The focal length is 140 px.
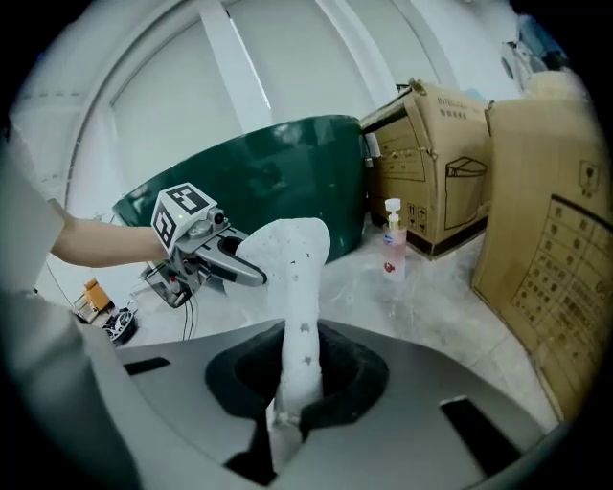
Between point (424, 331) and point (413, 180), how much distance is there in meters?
0.432

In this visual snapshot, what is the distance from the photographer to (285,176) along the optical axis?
387 millimetres

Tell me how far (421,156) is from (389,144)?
14.3cm

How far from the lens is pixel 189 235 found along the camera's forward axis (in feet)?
0.545

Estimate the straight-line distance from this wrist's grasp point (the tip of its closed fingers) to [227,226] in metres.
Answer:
0.195

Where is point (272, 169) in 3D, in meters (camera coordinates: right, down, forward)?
(-0.088, -0.215, 0.369)

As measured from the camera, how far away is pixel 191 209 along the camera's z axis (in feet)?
0.555

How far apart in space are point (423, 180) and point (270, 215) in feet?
1.567

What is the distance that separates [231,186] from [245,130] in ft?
2.522

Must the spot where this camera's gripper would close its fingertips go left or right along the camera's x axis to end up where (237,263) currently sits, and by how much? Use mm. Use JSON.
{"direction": "left", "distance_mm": 81}

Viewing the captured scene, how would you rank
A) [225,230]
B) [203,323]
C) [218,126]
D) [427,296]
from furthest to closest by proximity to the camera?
[218,126]
[203,323]
[427,296]
[225,230]

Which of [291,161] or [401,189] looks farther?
[401,189]

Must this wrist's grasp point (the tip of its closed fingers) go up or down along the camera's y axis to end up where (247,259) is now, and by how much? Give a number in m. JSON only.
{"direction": "up", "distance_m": 0.035}

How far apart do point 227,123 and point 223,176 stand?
103.1 cm

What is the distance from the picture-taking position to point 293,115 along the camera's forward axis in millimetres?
851

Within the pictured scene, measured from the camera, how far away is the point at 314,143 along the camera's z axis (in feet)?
1.168

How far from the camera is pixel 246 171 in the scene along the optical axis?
35.7cm

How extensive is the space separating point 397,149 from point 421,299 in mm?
461

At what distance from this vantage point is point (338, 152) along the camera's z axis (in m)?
0.393

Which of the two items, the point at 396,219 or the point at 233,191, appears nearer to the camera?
the point at 396,219

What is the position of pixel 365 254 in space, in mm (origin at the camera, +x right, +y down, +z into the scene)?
(258, 30, 581)

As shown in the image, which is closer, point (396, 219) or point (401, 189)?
point (396, 219)

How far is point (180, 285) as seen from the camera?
0.788m

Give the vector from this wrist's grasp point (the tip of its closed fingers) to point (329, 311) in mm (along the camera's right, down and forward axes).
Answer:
(82, 144, 308)

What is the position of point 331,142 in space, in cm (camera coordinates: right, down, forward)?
(8.2, -31.2, 37.0)

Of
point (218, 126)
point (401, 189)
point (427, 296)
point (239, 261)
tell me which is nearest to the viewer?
point (239, 261)

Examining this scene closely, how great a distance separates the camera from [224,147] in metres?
0.313
